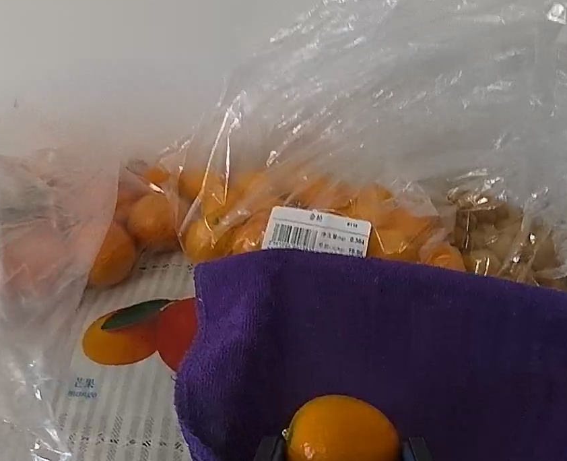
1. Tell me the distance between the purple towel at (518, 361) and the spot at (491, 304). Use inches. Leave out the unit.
1.4
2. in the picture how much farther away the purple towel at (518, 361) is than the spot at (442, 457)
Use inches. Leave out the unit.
1.5
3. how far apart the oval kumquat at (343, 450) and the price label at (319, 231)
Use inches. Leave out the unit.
5.4
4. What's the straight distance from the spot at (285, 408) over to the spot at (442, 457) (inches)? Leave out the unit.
2.7
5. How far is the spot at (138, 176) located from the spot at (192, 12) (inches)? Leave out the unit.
4.6
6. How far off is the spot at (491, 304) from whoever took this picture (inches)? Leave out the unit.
7.2
